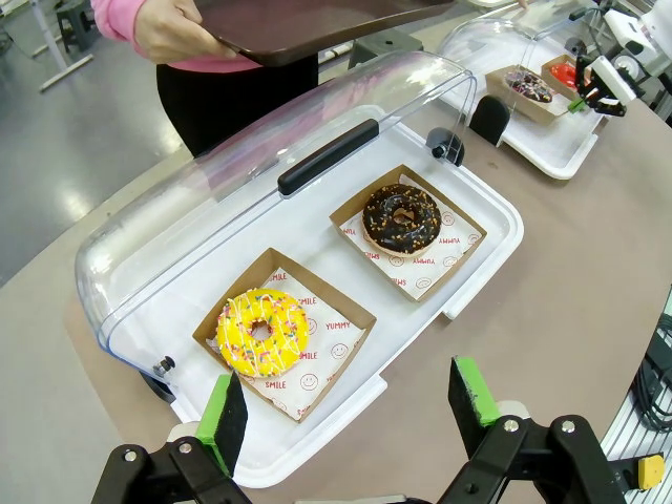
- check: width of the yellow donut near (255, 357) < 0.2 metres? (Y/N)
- Y.
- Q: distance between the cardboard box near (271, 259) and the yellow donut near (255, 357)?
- Approximately 0.112 metres.
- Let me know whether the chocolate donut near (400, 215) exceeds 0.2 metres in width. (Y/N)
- N.
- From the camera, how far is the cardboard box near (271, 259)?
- Approximately 0.412 metres.
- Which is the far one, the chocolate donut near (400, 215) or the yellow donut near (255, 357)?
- The chocolate donut.
